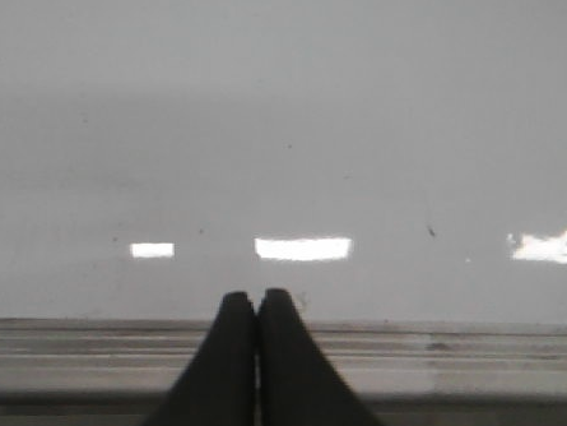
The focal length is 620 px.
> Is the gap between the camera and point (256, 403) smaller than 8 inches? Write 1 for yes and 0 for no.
1
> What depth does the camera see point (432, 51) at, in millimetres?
The camera is 175 millimetres from point (432, 51).
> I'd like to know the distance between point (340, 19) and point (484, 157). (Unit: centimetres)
5.6 centimetres or so.
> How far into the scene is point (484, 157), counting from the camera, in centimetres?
17.8 centimetres, roughly.
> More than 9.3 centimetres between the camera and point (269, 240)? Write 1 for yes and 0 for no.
1
